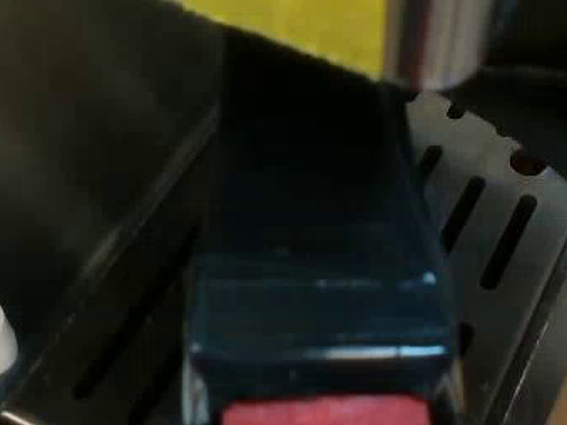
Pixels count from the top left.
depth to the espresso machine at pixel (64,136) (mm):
244
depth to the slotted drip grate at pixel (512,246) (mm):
286
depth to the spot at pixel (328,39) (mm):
73
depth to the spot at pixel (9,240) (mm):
235
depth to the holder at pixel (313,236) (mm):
96
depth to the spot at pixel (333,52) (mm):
73
